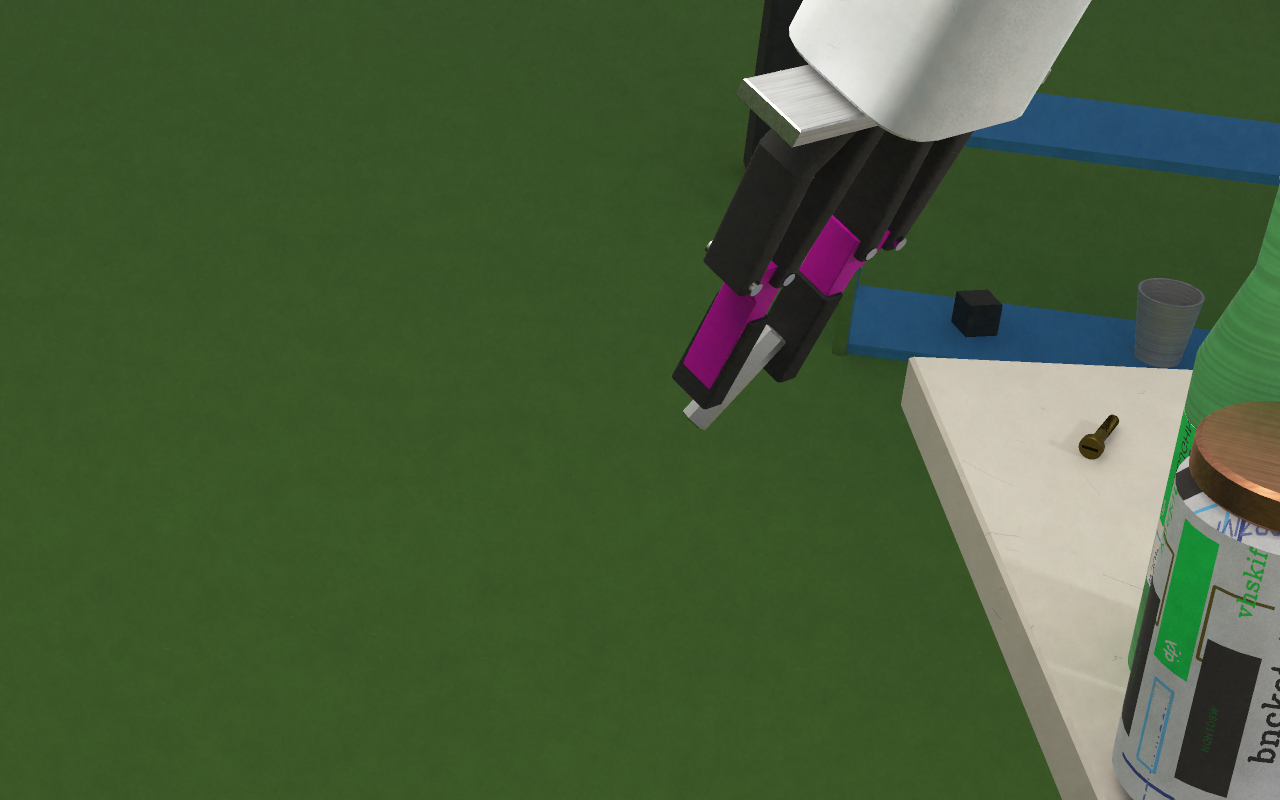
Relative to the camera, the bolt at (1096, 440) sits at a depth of 1.21 m.
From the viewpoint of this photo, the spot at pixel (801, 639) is 2.36 m away.
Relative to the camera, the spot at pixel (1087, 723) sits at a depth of 1.02 m.
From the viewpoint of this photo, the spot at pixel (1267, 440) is 0.93 m away.
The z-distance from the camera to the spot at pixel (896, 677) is 2.32 m.
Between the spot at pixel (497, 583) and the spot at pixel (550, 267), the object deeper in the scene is the spot at pixel (550, 267).
